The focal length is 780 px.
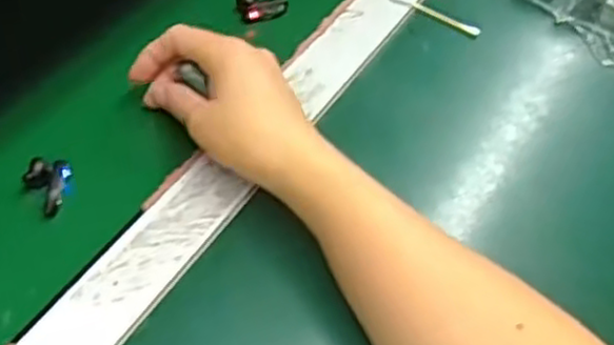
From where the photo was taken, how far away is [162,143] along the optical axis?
0.472m

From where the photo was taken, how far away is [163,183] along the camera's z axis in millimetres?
456

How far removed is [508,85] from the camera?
0.568 metres

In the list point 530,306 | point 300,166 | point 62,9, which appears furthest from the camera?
point 62,9

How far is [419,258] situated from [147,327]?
13.9cm

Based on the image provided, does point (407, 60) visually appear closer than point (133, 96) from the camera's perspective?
No

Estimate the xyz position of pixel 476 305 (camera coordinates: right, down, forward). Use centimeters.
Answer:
(7.6, 6.0, 36.5)

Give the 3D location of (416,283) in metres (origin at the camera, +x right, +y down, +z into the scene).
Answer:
(0.051, 0.053, 0.379)

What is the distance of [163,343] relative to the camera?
1.256 feet

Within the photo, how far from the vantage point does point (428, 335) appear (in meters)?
0.371

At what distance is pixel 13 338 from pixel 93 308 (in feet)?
0.139

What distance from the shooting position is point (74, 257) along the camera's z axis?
1.368ft

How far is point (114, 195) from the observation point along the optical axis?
0.445 metres

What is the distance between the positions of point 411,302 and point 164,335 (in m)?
0.122

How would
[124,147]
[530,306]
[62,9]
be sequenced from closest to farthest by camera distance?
[530,306], [124,147], [62,9]

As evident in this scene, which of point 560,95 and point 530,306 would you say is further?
point 560,95

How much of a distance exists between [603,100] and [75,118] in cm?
36.2

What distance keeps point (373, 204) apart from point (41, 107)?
0.739 ft

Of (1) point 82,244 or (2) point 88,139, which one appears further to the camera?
(2) point 88,139

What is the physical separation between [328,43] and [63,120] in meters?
0.192

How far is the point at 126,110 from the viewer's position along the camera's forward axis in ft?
1.581

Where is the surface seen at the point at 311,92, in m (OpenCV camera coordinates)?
(0.002, -0.054, 0.529)

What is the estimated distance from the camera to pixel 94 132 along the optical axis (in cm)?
46.9
